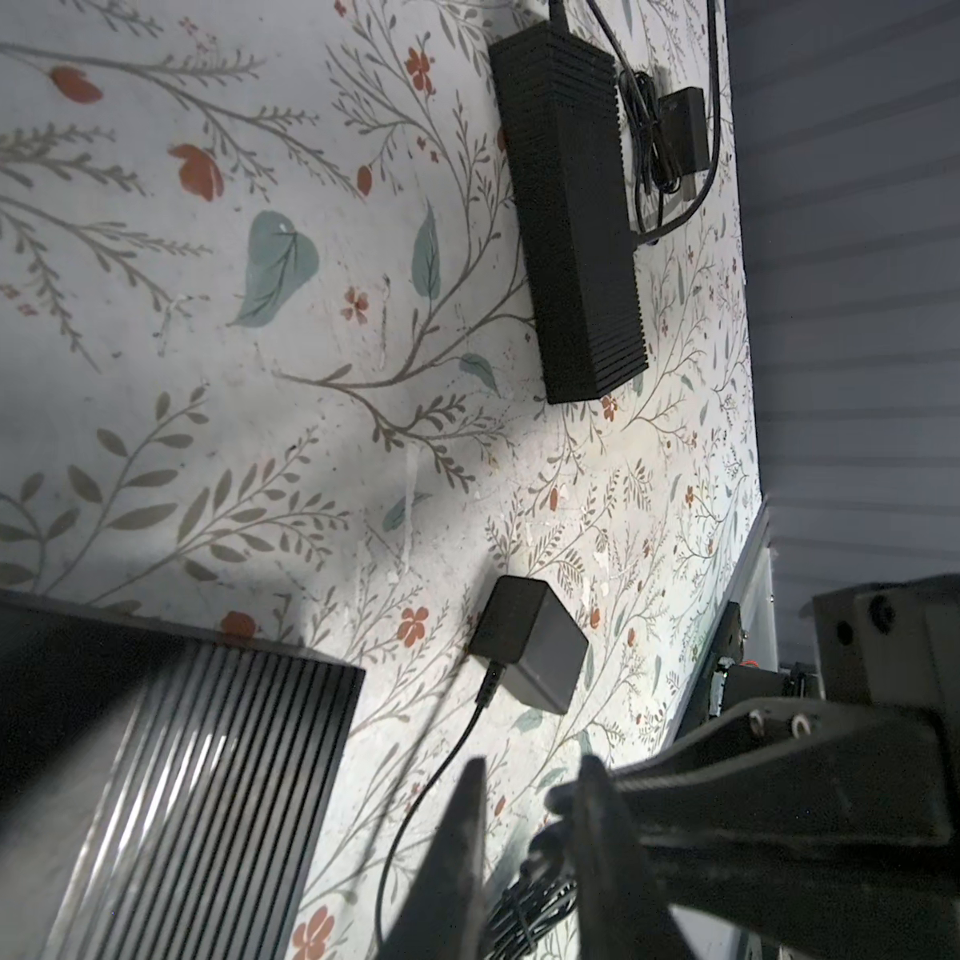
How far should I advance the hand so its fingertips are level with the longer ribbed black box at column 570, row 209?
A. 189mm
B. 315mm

A

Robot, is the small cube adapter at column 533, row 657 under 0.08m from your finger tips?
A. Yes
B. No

B

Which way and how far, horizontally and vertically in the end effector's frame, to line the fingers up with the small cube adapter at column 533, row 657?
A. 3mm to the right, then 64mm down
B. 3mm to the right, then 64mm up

A

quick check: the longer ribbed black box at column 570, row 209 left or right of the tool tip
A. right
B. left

A

